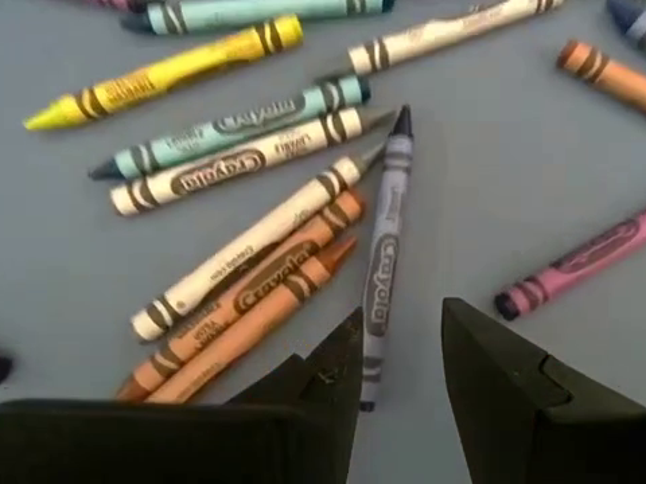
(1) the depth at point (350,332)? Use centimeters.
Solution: 8.3 cm
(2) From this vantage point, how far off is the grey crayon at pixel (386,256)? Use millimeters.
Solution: 124 mm
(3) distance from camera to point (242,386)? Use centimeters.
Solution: 12.3 cm
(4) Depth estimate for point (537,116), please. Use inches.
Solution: 5.4 in
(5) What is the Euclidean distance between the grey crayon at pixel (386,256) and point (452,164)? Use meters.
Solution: 0.038 m
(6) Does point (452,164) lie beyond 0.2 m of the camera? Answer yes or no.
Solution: no
